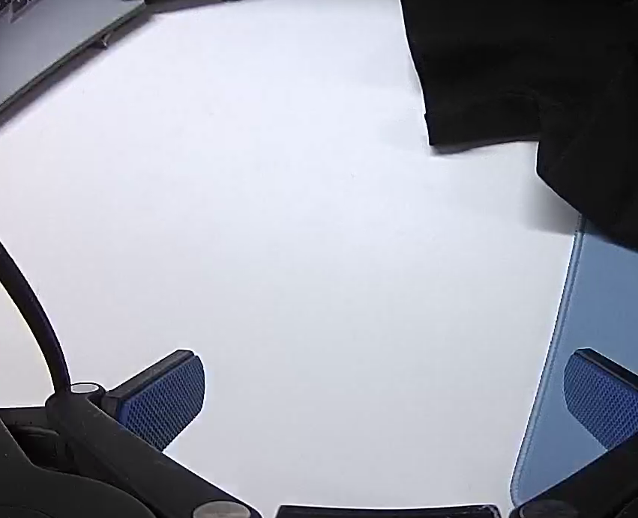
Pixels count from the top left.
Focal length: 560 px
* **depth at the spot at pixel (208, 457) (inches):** 11.8
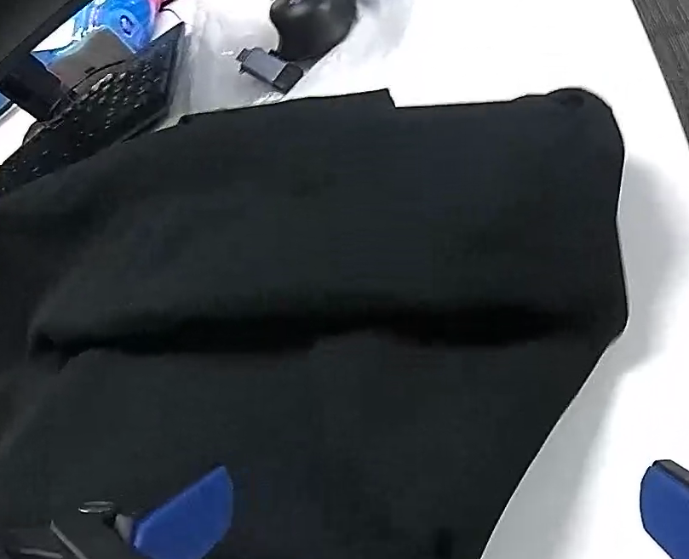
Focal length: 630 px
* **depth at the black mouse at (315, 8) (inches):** 15.1
